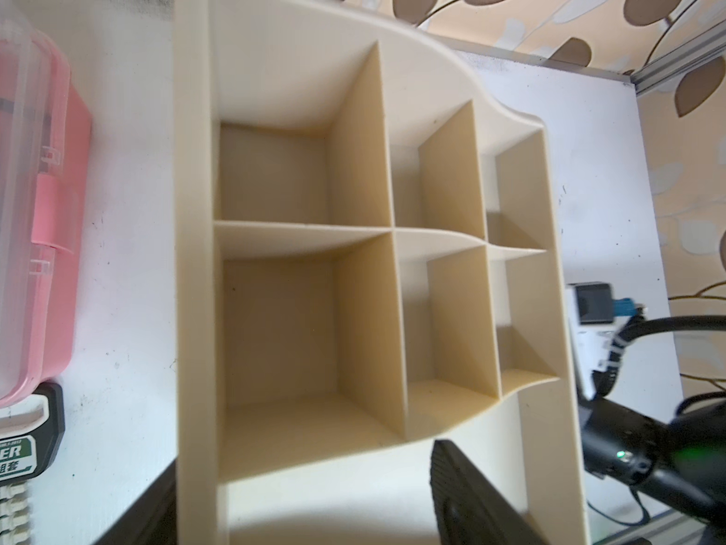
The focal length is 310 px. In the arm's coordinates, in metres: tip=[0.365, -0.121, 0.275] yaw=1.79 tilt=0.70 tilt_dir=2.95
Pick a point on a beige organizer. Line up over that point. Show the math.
Beige organizer: at (363, 171)
Going straight down, the gripper lands at: (246, 368)
Gap right in the picture ~ 0.017 m
Gap up in the picture ~ 0.091 m
Picture right, in the arm's axes = (cos(yaw), sin(yaw)) = (cos(1.79), sin(1.79)) = (-0.217, 0.976)
Picture up, in the arm's axes = (-sin(yaw), cos(yaw)) = (-0.976, -0.217)
Move = gap right * picture right + gap up * picture up = 0.017 * (-0.217, 0.976) + 0.091 * (-0.976, -0.217) = (-0.093, -0.003) m
New position = tip + move = (0.365, -0.121) + (-0.093, -0.003) = (0.272, -0.124) m
Distance to move = sqrt((-0.093)**2 + (-0.003)**2) = 0.093 m
Lined up already (within 0.02 m)? 0.093 >= 0.02, so no
